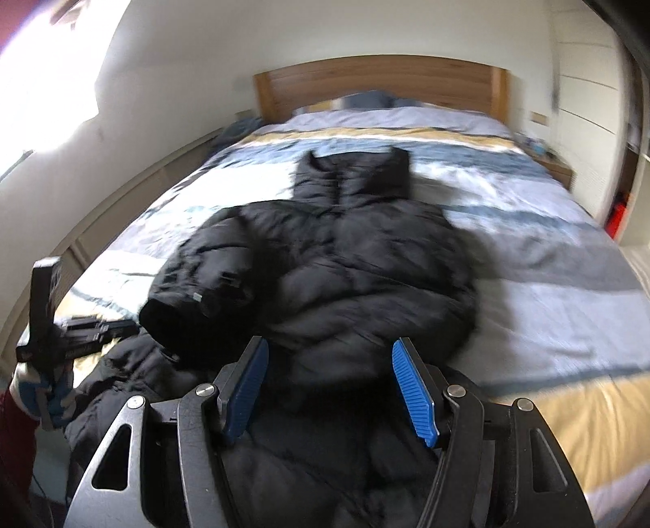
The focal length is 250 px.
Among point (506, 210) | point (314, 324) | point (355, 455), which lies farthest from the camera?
point (506, 210)

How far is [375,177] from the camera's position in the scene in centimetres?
49.3

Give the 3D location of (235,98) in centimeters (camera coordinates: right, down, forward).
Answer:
(-79.2, -148.5, 158.2)

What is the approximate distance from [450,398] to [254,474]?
19.1 cm

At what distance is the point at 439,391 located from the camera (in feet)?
0.241

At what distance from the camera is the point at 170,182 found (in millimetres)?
1427

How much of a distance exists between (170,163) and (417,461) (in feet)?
6.509

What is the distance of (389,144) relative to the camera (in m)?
0.947

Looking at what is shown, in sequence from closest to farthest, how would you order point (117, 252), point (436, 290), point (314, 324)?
point (314, 324) < point (436, 290) < point (117, 252)

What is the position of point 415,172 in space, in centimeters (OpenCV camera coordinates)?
(26.0, -31.9, 69.3)

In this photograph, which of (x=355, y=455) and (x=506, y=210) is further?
(x=506, y=210)

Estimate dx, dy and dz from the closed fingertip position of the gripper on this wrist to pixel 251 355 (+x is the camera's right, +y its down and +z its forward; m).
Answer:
(-0.034, -0.004, -0.033)

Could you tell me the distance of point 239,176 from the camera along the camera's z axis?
2.806ft

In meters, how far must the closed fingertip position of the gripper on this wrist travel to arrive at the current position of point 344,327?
0.106

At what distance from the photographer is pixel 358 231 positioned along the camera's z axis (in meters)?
0.429

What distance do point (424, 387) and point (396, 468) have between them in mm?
159

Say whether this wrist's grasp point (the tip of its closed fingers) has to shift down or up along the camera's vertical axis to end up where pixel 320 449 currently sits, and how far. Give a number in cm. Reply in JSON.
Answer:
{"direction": "down", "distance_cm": 10.9}

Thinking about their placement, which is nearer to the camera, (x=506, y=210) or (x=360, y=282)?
(x=360, y=282)

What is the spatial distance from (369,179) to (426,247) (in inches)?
10.27

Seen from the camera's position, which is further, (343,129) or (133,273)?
(343,129)

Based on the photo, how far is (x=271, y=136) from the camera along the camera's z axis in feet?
4.322

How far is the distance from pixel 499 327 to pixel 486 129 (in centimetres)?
133.2

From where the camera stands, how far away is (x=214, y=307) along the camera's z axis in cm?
22.4

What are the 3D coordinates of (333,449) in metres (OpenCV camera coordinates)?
(0.002, 0.145, 0.175)

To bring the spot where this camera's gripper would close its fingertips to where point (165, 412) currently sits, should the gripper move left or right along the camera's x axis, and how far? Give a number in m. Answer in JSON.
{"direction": "left", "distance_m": 0.057}

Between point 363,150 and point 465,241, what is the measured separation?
0.655 meters

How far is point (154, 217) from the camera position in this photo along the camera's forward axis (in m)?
0.736
